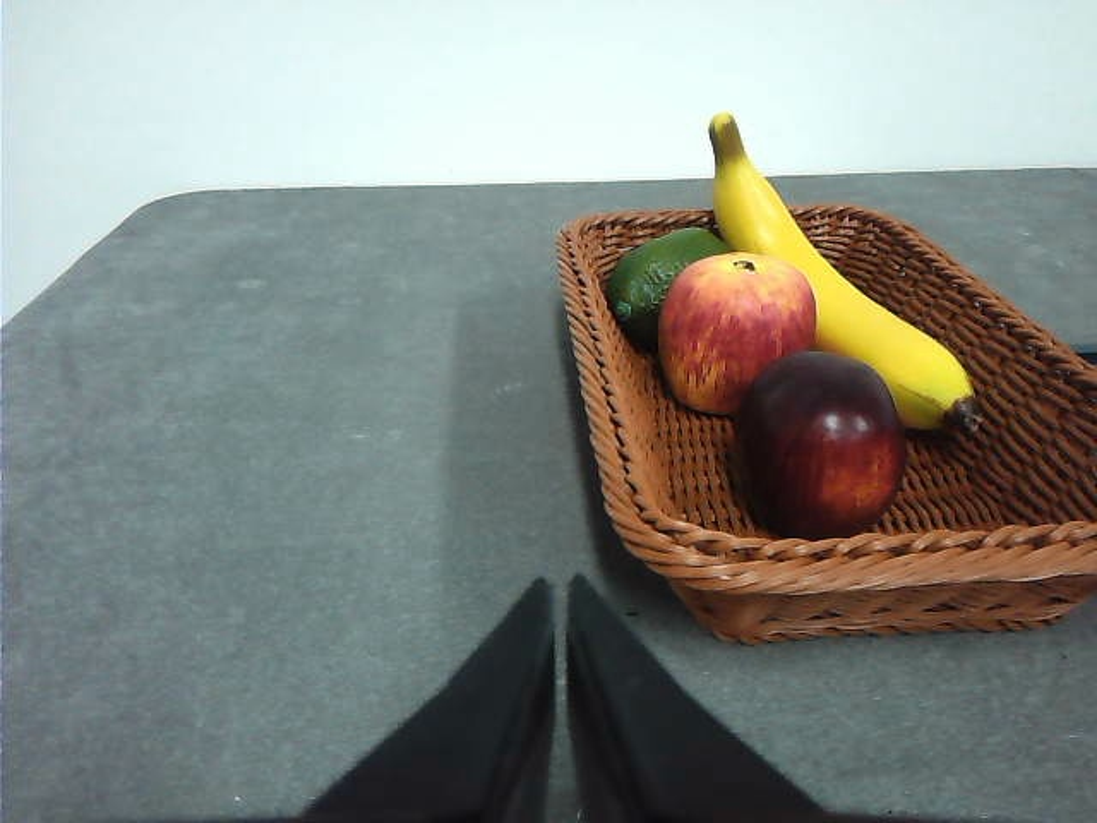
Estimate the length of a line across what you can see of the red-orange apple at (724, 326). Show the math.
True size ≈ 7.3 cm
Endpoints: (666, 378), (793, 267)
Apparent size = √((793 − 666)² + (378 − 267)²) = 169 px
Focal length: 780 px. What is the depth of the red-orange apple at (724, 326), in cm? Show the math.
Depth = focal length × true size / apparent size = 780 × 7.3 / 169 = 33.7 cm
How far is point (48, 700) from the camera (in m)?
0.247
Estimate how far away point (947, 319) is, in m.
0.369
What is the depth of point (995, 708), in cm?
24.4
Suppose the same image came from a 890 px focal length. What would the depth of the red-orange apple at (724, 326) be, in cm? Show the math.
Depth = focal length × true size / apparent size = 890 × 7.3 / 169 = 38.4 cm
